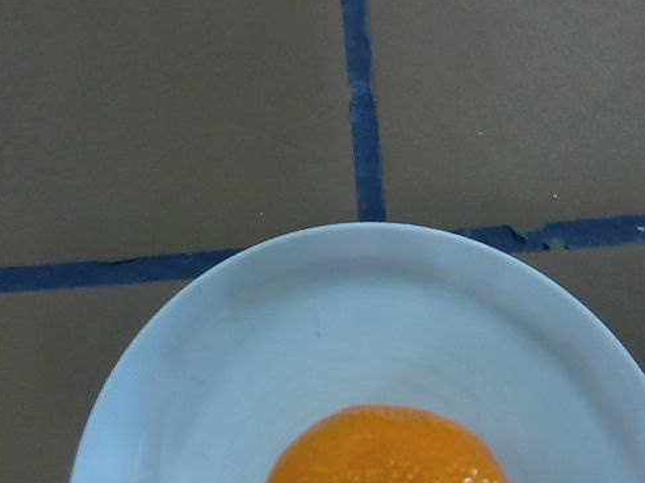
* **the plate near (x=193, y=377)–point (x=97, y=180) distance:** 3.4 in.
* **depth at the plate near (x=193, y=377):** 8.1 in.
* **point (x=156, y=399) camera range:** 8.1 in.
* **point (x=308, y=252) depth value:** 7.7 in.
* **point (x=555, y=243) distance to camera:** 7.8 in.
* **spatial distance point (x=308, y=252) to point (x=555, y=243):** 3.2 in.
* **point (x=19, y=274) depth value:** 9.2 in.
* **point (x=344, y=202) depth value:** 8.5 in.
